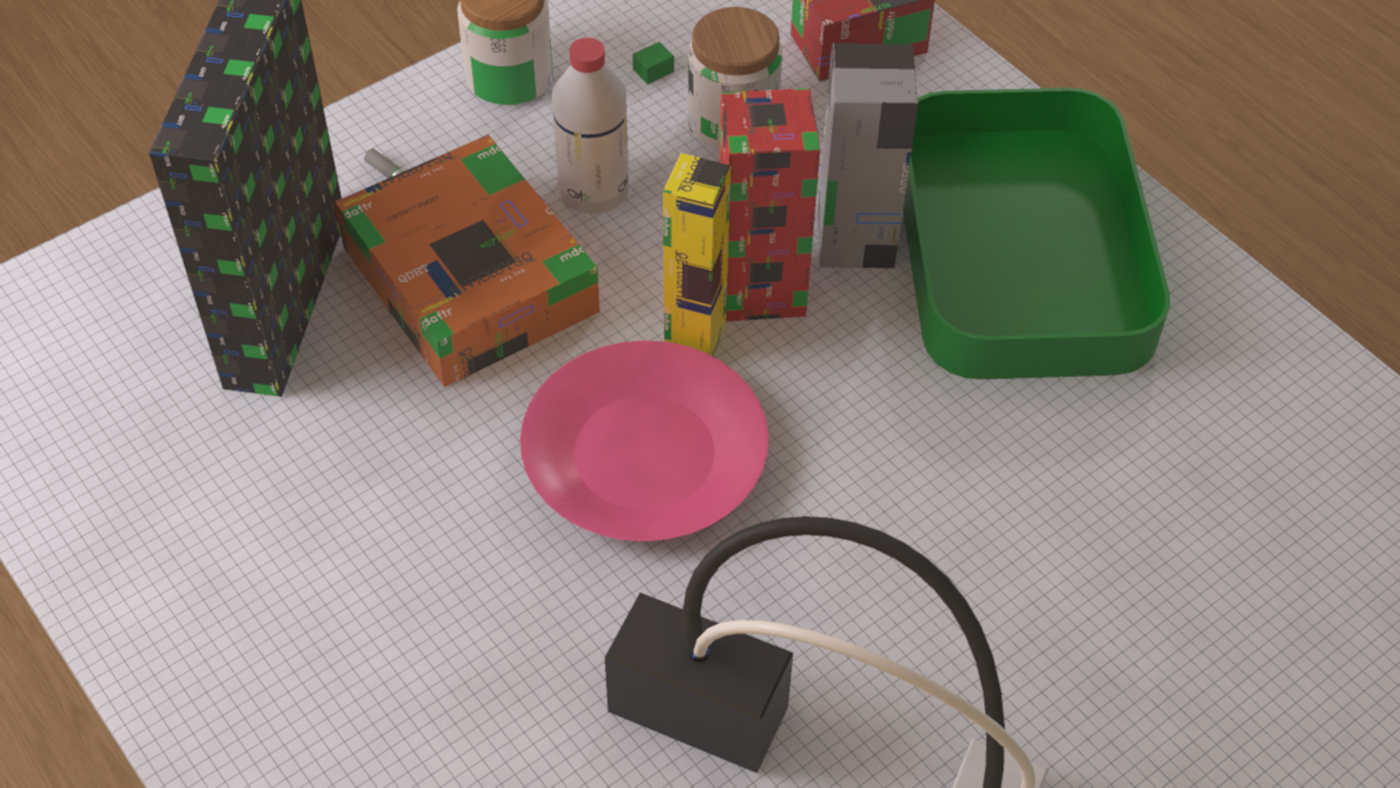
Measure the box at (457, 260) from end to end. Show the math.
True size ≈ 16.5 cm
Edge pixels: (380, 298), (554, 214)
Size in the image = √((554 − 380)² + (298 − 214)²) = 193 px
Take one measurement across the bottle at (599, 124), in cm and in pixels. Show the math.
True size ≈ 6.2 cm
Edge pixels: (554, 126), (626, 124)
Size in the image = √((626 − 554)² + (126 − 124)²) = 72 px
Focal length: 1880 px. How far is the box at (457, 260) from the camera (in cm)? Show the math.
Distance from the camera = focal length × true size / size in the image = 1880 × 16.5 / 193 = 160.7 cm
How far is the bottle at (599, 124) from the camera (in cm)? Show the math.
Distance from the camera = focal length × true size / size in the image = 1880 × 6.2 / 72 = 161.9 cm
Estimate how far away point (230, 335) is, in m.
1.52
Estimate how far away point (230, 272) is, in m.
1.45
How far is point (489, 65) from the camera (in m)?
1.75
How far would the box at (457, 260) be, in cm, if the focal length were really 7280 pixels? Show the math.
Distance from the camera = focal length × true size / size in the image = 7280 × 16.5 / 193 = 622.4 cm
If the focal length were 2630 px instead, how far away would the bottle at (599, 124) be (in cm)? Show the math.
Distance from the camera = focal length × true size / size in the image = 2630 × 6.2 / 72 = 226.5 cm
